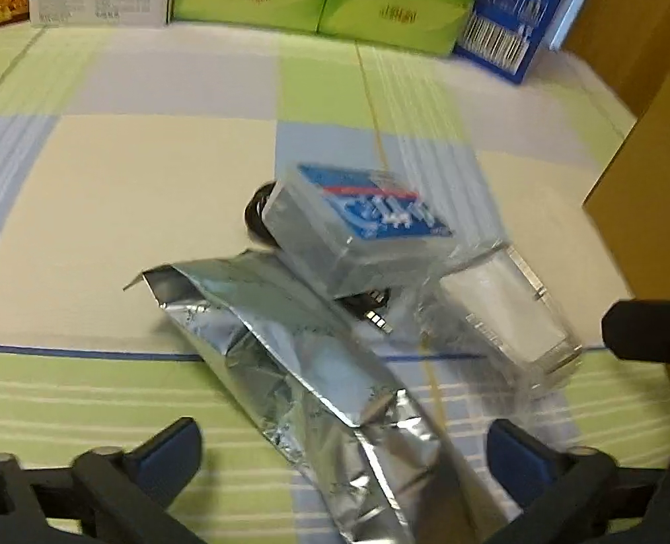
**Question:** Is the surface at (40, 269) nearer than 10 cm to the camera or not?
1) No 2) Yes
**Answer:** 1

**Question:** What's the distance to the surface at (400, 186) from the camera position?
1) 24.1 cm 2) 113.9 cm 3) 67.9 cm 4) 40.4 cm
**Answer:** 1

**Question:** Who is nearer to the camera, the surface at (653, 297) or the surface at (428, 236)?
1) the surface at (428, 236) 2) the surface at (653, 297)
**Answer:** 1

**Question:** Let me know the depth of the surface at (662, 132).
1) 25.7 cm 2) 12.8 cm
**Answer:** 1

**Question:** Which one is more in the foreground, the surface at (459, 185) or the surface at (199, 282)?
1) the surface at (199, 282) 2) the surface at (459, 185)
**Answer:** 1

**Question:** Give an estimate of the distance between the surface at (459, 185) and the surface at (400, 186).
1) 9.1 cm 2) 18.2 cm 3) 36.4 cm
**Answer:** 1

